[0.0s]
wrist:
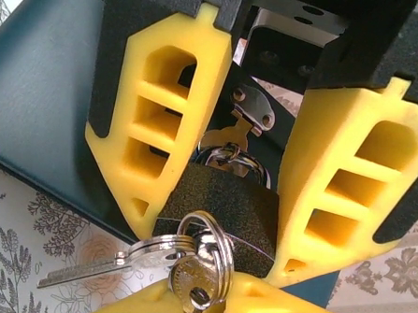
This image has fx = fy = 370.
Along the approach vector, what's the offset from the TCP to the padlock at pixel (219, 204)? approximately 1.0 cm
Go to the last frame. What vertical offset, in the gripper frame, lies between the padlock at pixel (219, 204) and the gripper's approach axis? up 2.1 cm
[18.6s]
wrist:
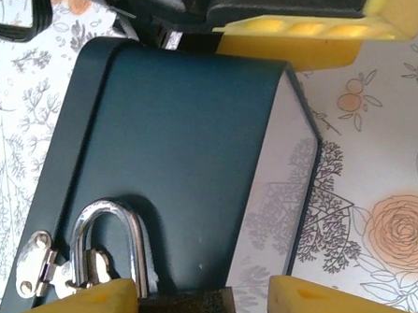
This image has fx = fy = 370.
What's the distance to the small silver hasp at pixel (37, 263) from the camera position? approximately 12.3 cm
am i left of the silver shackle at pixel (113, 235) no
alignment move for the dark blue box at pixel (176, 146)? left 0.7 cm, then up 2.5 cm
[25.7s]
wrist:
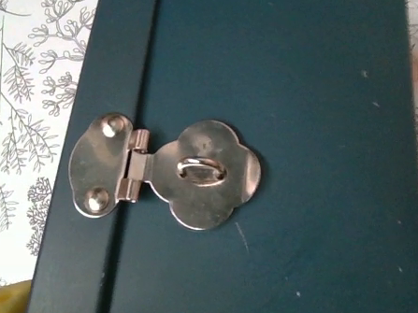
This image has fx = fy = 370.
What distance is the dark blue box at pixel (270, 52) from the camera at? approximately 8.2 cm
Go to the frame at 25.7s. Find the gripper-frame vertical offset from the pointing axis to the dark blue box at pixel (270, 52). up 5.8 cm
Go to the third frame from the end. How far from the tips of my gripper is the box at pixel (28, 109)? approximately 6.9 cm
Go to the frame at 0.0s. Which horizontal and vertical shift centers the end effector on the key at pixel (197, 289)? left 0.1 cm, then up 1.2 cm
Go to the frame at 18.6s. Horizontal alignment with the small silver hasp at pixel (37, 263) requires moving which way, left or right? left
